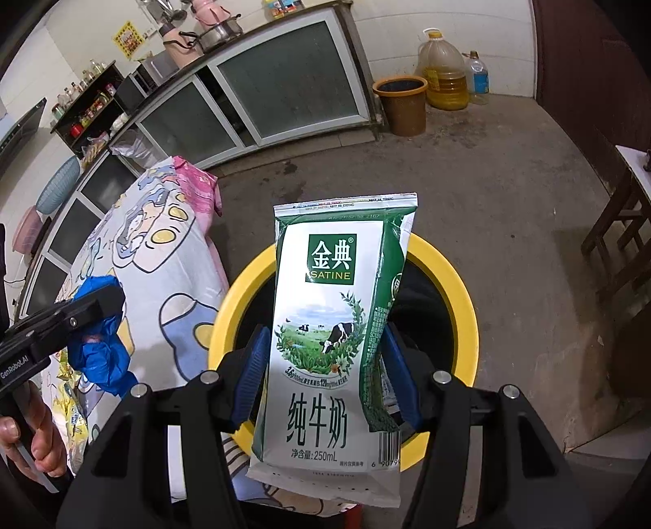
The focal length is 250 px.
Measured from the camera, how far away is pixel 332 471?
0.08m

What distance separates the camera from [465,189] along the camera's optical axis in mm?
812

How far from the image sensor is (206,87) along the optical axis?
35.36 inches

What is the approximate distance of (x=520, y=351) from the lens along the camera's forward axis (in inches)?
19.52

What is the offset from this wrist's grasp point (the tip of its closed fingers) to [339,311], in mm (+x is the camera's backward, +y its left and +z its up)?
(14, -5, 15)

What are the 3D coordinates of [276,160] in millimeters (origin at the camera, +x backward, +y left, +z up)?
(-1307, 282, 583)

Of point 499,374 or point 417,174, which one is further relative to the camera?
point 417,174

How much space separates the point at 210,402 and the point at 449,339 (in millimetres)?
202

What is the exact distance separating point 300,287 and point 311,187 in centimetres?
102.5

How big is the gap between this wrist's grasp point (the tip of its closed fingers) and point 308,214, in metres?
0.07

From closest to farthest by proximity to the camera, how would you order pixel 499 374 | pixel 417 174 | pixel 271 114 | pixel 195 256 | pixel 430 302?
pixel 430 302 → pixel 195 256 → pixel 499 374 → pixel 417 174 → pixel 271 114

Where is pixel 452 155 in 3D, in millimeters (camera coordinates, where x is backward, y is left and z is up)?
(-915, -550, 475)

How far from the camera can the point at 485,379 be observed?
0.50 m

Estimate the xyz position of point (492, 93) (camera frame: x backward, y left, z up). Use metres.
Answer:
(-1.070, -1.084, 1.117)

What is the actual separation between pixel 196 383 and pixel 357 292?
0.08 m

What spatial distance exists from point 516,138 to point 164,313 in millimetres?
1453

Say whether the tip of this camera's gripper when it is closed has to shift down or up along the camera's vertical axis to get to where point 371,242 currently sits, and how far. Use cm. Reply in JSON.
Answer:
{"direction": "up", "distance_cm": 4.7}

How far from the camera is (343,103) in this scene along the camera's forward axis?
954 millimetres

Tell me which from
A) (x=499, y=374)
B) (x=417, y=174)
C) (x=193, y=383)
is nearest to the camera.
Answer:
(x=193, y=383)

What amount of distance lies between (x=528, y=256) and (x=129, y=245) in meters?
1.05

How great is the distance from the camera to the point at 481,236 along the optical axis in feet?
2.31

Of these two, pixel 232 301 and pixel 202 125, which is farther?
pixel 202 125

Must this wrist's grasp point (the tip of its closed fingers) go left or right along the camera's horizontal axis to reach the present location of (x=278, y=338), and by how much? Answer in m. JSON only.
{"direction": "left", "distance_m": 0.024}

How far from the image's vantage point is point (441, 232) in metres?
0.76

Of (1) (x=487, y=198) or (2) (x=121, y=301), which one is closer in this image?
(2) (x=121, y=301)

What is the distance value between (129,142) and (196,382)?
1.97 metres

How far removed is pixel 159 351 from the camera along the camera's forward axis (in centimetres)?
21.8
